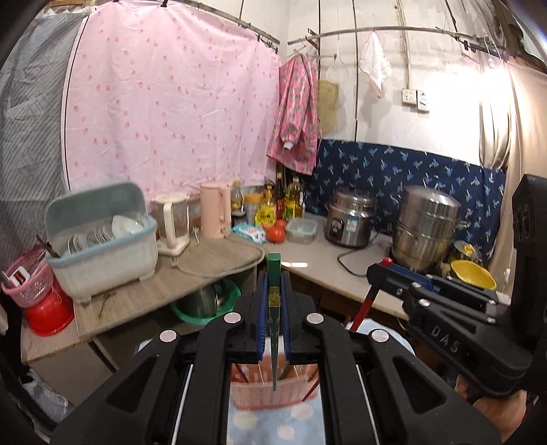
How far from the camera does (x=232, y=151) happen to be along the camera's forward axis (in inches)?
42.98

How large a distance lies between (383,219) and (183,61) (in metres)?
1.330

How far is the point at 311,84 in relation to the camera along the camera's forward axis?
3.531 feet

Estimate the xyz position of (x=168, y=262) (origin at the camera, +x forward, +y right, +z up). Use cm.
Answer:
(72.9, -40.9, -15.4)

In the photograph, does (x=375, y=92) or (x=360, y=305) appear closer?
(x=360, y=305)

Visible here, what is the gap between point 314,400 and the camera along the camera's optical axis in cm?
33.9

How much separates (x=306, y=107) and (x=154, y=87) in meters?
0.843

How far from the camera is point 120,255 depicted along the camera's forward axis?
0.498 m

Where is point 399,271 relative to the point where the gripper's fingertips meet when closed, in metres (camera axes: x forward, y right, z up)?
(0.013, 0.101, -0.005)

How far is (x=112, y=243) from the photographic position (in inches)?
18.32

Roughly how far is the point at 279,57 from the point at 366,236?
129.0 centimetres

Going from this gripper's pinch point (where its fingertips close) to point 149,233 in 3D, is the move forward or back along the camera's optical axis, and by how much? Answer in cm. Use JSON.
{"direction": "forward", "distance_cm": 44.4}

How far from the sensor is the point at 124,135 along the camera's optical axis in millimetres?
596

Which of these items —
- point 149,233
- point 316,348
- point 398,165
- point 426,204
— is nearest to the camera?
point 316,348

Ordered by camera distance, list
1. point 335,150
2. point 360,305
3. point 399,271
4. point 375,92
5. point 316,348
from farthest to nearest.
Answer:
point 335,150 > point 375,92 > point 360,305 > point 399,271 > point 316,348

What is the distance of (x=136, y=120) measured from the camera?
612 mm

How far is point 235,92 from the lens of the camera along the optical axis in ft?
3.166

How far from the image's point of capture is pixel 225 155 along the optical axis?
41.62 inches

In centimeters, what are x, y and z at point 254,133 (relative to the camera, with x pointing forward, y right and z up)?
(118.8, -11.8, 53.4)

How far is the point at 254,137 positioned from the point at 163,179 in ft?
2.024

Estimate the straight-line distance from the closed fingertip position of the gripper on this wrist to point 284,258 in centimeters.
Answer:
77.2

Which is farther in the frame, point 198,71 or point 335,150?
point 335,150

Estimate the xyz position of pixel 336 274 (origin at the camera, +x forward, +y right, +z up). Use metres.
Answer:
(0.790, 0.248, -0.206)

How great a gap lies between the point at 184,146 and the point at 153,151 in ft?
0.509

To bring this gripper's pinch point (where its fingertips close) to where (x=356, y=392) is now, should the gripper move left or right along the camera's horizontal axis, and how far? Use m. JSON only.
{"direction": "right", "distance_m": 0.022}

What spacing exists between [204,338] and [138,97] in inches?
34.91

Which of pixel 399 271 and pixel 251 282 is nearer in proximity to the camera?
pixel 399 271
